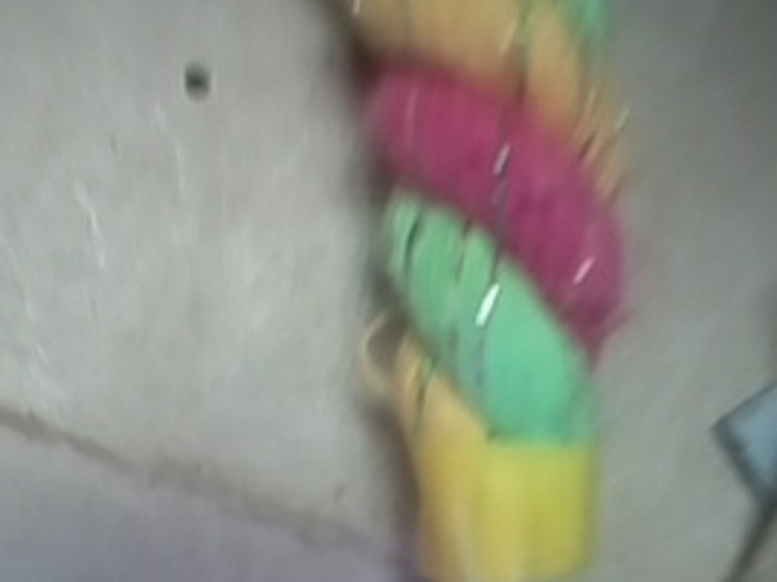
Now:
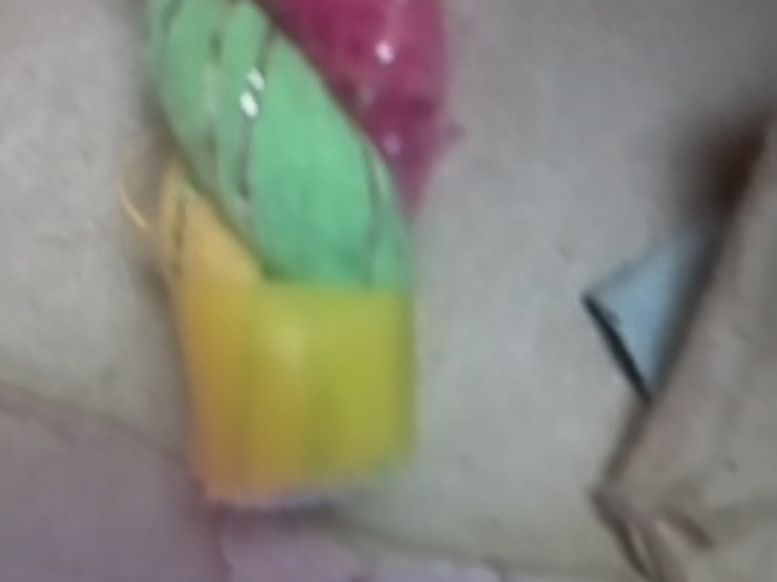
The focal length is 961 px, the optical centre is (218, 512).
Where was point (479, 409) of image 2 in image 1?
[632, 517]
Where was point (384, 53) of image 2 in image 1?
[581, 277]
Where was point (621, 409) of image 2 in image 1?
[747, 516]
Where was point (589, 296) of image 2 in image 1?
[719, 425]
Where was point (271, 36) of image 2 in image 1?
[496, 261]
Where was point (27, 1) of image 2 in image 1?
[271, 198]
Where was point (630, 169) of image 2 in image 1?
[751, 322]
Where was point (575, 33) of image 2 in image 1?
[705, 215]
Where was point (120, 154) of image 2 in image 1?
[344, 318]
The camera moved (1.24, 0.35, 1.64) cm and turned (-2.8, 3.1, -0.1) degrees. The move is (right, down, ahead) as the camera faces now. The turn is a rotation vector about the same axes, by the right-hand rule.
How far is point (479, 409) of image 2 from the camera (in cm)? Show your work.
Match in image 1: (632, 517)
Lens distortion: small
With the camera's turn undone = (632, 517) rotated by (2.8, -3.1, 0.1) degrees = (572, 471)
Disparity in x = 572 - 479 = 93 px
Pixels from centre = 572 - 218 = 354 px
Depth = (focal length * move right - pixels from centre * move ahead) / disparity = (961 * 1.24 - 354 * 1.64) / 93 = (1191.64 - 580.56) / 93 = 611.08 / 93 = 6.6 cm
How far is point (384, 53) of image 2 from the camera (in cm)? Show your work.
Match in image 1: (581, 277)
Lens distortion: too large to triangulate
Depth by eye ≈ 4.6 cm
